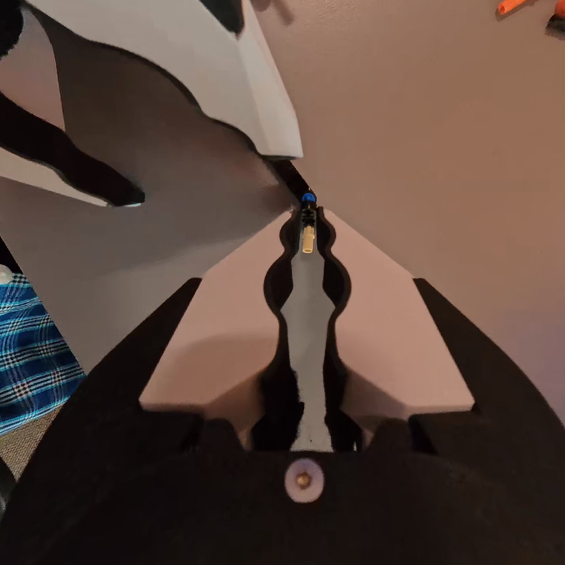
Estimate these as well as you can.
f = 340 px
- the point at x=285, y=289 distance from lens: 0.109 meters
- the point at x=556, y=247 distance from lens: 0.165 meters
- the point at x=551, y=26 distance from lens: 0.131 meters
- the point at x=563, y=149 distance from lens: 0.149 meters
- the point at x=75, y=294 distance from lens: 0.179 meters
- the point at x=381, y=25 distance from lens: 0.135 meters
